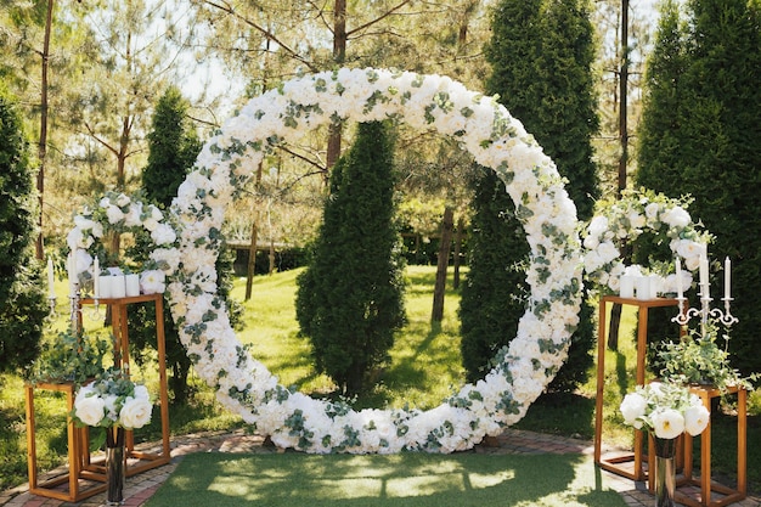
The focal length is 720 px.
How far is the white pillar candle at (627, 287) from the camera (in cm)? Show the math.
Edge pixels: (626, 275), (626, 298)
True size ≈ 15.9 cm
Apparent size = 298 - 275 = 23 px
Distance = focal length · true size / apparent size = 720 · 15.9 / 23 = 497.7 cm
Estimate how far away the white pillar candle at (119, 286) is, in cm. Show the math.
Edge pixels: (117, 275), (118, 298)
True size ≈ 15.5 cm
Apparent size = √((118 - 117)² + (298 - 275)²) = 23 px
Distance = focal length · true size / apparent size = 720 · 15.5 / 23 = 485.2 cm
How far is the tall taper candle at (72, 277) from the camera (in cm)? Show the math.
Edge pixels: (70, 252), (74, 297)
True size ≈ 29.6 cm
Apparent size = √((74 - 70)² + (297 - 252)²) = 45 px
Distance = focal length · true size / apparent size = 720 · 29.6 / 45 = 473.6 cm
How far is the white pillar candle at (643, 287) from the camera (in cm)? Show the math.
Edge pixels: (642, 275), (643, 299)
True size ≈ 16.3 cm
Apparent size = √((643 - 642)² + (299 - 275)²) = 24 px
Distance = focal length · true size / apparent size = 720 · 16.3 / 24 = 489.0 cm
